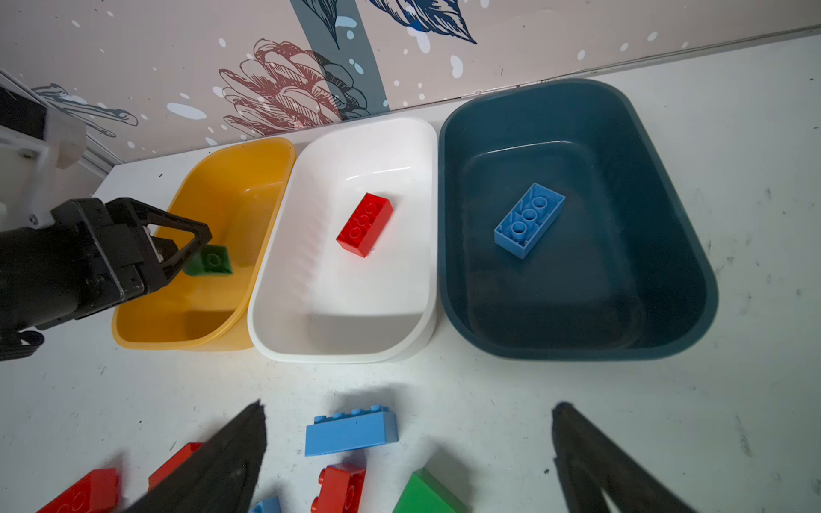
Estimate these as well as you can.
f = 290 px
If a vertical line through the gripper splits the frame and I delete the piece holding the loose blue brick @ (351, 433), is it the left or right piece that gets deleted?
Left
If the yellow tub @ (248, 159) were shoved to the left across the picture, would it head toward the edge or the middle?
The edge
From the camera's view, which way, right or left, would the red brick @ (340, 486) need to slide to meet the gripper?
Right
